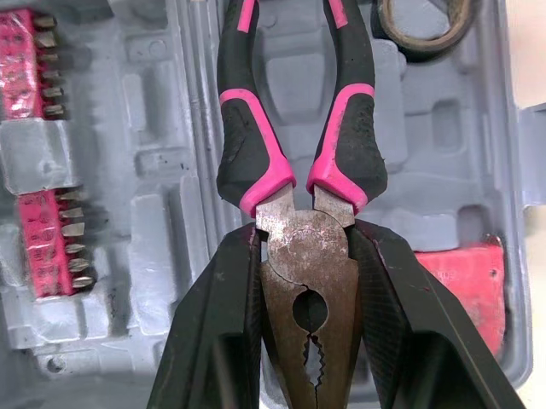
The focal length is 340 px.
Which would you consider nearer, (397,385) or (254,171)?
(397,385)

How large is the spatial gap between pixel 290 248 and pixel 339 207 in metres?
0.02

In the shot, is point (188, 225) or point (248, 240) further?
point (188, 225)

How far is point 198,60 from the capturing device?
0.453 ft

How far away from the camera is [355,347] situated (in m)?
0.08

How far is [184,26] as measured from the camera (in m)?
0.14

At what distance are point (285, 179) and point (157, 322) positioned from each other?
0.10m

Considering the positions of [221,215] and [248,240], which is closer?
[248,240]

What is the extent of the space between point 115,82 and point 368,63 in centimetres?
11.0

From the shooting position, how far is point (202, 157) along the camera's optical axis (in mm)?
137

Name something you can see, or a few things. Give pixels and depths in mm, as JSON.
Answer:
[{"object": "pliers", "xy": [305, 242], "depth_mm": 86}]

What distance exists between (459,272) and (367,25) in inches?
4.47

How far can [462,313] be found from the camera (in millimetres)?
61

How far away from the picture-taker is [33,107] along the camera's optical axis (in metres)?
0.14

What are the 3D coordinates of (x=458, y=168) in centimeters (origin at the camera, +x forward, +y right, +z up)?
(14.5, 8.1, 1.6)

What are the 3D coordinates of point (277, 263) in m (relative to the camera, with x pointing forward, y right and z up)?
(0.084, 0.001, -0.015)

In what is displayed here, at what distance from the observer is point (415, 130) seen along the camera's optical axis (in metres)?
0.15

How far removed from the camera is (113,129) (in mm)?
150
